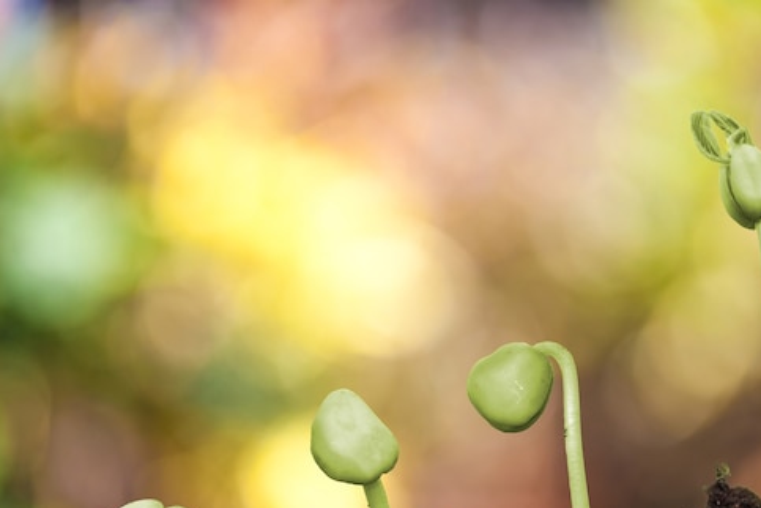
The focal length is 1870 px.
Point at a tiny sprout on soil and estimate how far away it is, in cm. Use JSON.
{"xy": [758, 210], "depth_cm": 25.3}
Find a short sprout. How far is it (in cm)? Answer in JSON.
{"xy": [525, 401], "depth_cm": 25.5}
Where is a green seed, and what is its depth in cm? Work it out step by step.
Position in the image: (352, 440)
Endpoints: (325, 398), (377, 478)
Span in pixels = sqrt((377 - 325)^2 + (478 - 398)^2) = 95 px
Real span: about 1.3 cm
Distance = focal length * real span / span in pixels = 1870 * 1.3 / 95 = 25.6 cm
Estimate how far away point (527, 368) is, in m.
0.257
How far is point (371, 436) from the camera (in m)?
0.258
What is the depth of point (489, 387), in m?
0.256
